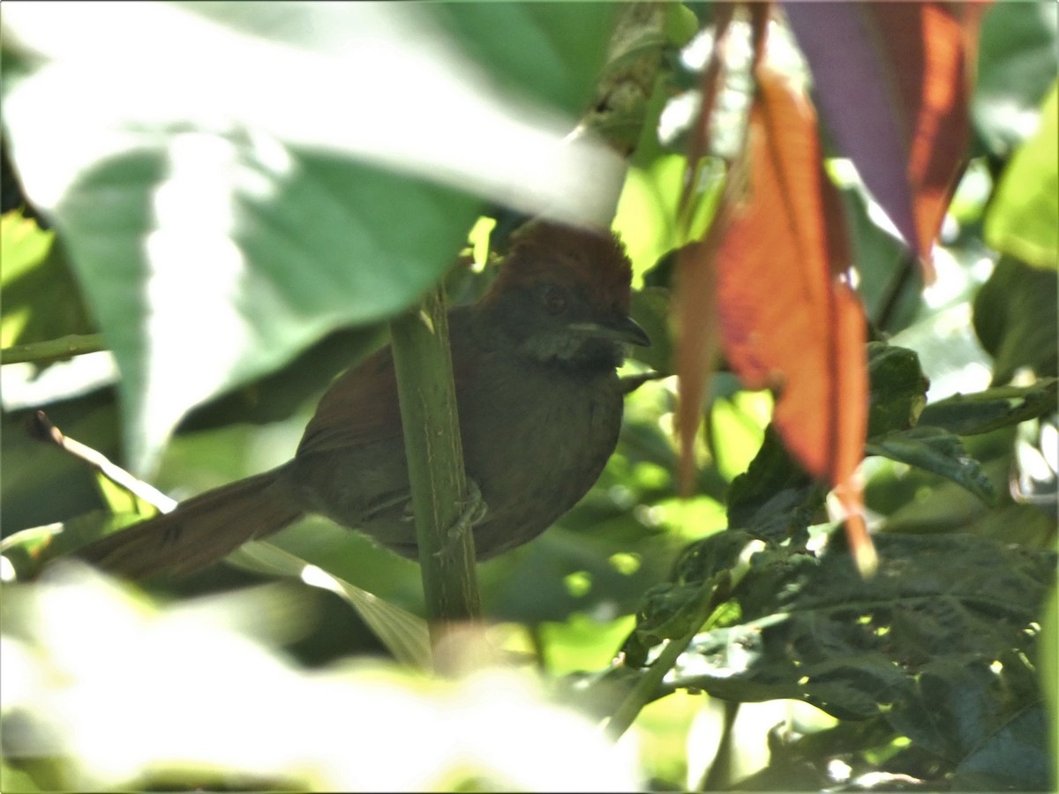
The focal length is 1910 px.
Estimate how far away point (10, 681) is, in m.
0.233
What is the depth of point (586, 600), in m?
0.477
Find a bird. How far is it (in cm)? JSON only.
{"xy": [499, 418], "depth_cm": 52.7}
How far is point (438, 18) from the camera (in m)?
0.242
